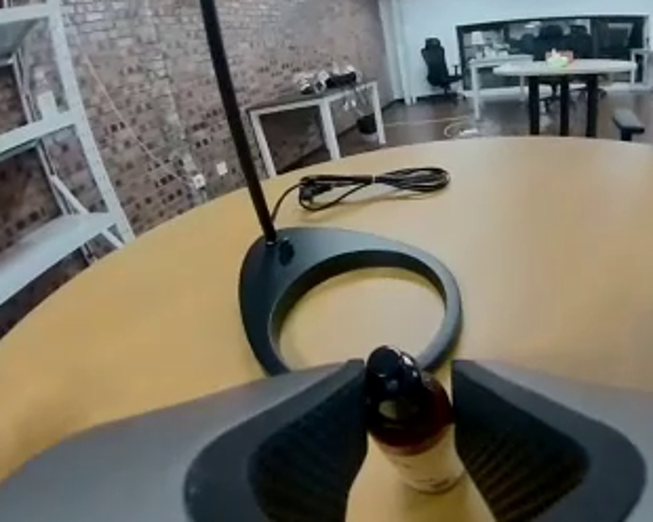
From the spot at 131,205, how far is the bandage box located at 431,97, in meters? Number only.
not in frame
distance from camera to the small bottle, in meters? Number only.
0.10
